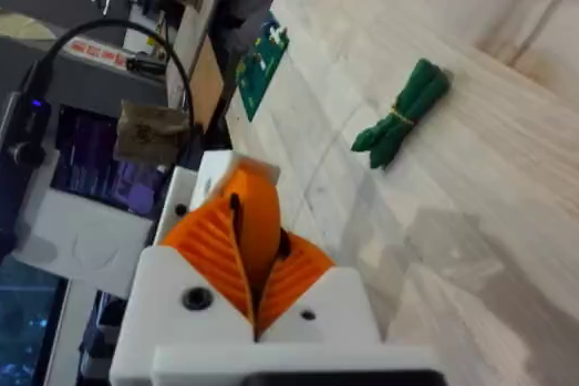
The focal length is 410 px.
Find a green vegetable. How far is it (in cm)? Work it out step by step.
Pixel: (401, 111)
Opposite edges: (369, 153), (439, 67)
Span in the image = √((439 - 369)² + (153 - 67)²) = 111 px
Actual span ≈ 8.8 cm
Depth = focal length × actual span / span in the image = 410 × 8.8 / 111 = 32.5 cm
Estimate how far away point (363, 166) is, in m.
0.401
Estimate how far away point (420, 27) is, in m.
0.369
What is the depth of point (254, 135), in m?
0.712
